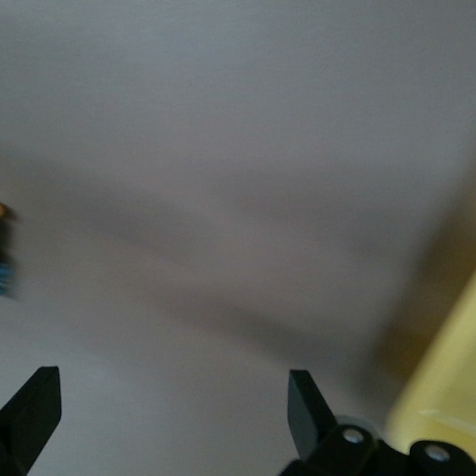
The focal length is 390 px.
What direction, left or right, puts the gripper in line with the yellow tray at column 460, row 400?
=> right
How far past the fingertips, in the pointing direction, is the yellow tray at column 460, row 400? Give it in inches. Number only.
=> 3.3
